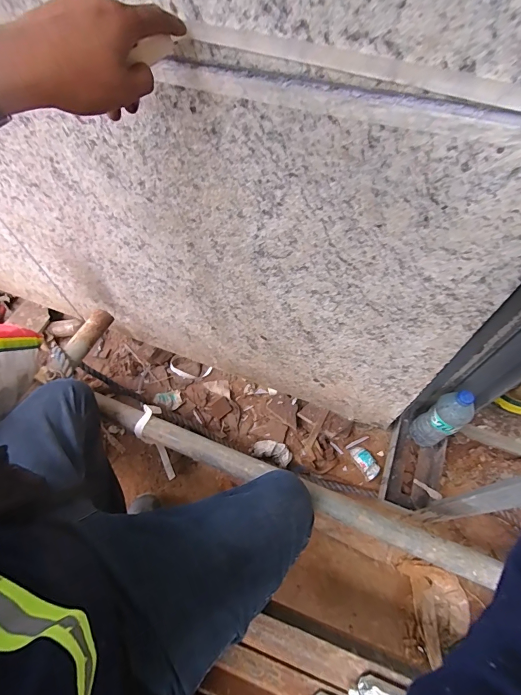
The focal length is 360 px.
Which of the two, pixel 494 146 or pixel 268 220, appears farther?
pixel 268 220

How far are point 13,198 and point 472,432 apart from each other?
49.82 inches

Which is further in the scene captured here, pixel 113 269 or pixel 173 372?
pixel 173 372

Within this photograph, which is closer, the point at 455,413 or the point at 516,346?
the point at 516,346

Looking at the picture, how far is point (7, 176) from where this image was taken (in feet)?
2.24

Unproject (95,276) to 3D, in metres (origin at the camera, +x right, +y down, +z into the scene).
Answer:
(-0.414, -0.178, 0.894)

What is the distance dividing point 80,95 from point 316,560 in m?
1.01

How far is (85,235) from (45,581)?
64.0 cm

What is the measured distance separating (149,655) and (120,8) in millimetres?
628

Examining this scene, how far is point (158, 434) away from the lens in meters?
0.76

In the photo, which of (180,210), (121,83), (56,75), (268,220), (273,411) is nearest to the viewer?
(56,75)

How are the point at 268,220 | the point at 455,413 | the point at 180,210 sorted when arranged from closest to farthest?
the point at 268,220, the point at 180,210, the point at 455,413

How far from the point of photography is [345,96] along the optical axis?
348mm

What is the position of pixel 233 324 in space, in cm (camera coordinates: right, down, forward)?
(-6.4, -5.2, 82.7)

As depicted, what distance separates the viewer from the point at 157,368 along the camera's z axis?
1.19m

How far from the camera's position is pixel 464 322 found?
0.53 m

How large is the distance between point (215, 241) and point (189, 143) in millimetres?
166

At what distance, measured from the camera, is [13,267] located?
1050 mm

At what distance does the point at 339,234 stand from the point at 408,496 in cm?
74.8

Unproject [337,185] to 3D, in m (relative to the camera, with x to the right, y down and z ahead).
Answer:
(0.093, -0.196, 0.429)

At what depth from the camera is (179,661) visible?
42.4 centimetres

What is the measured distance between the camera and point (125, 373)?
3.879ft

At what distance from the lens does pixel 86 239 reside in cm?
76.2
